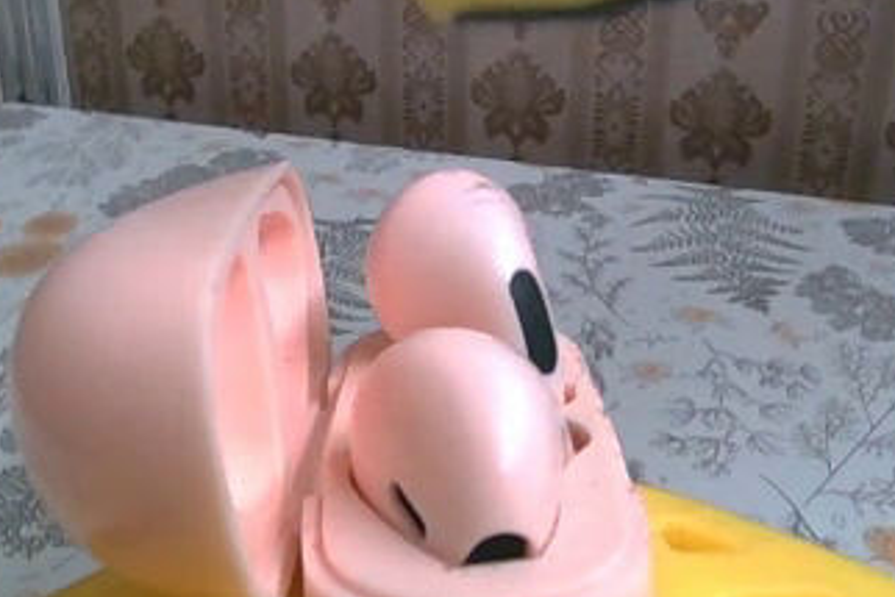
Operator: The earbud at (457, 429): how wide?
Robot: around 0.5 in
